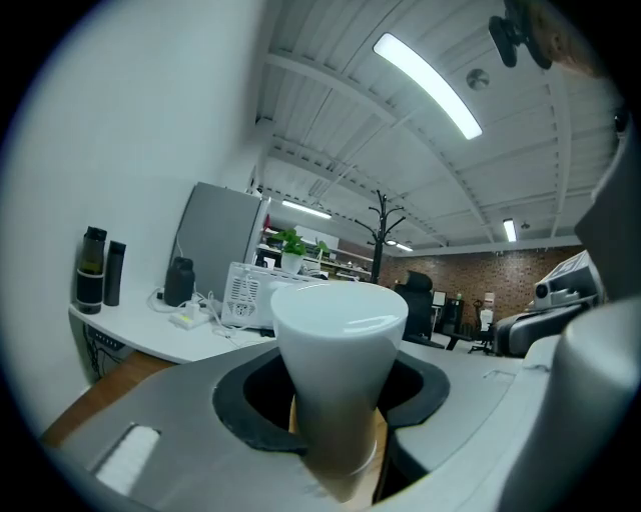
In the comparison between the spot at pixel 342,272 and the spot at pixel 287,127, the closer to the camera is the spot at pixel 287,127.
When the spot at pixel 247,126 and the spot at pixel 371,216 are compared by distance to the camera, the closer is the spot at pixel 247,126.
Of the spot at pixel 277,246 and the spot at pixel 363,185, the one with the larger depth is the spot at pixel 277,246.
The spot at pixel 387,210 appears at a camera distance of 2.9 m.
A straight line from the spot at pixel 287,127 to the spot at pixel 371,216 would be 2.8 m long.
